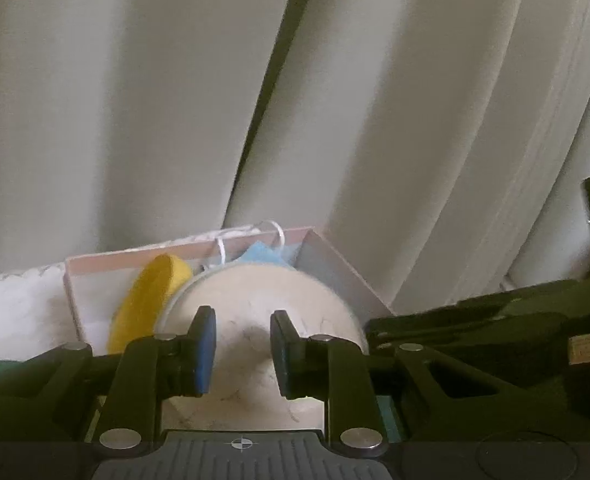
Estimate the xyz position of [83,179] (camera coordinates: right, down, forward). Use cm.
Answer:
(-15.4, -4.4, 26.8)

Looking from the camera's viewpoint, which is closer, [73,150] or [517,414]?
[517,414]

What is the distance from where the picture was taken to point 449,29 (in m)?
0.347

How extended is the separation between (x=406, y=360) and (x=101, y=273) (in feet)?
0.811

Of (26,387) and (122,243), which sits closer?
(26,387)

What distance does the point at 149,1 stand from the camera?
0.714ft

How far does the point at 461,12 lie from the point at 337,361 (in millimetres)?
386

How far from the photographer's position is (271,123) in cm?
35.1

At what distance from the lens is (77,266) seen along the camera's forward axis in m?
0.262

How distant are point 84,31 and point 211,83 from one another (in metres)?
0.102

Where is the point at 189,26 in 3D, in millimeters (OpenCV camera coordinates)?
(-68, -145, 243)

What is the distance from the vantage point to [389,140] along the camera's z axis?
1.341 ft

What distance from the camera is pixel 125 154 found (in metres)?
0.277

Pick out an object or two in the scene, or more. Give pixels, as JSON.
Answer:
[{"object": "round puff", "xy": [266, 297]}]

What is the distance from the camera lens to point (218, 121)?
308mm

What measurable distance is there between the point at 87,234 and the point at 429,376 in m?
0.293

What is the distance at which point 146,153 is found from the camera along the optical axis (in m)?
0.286

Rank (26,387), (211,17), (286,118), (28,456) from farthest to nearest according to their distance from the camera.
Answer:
(286,118) > (211,17) > (26,387) > (28,456)
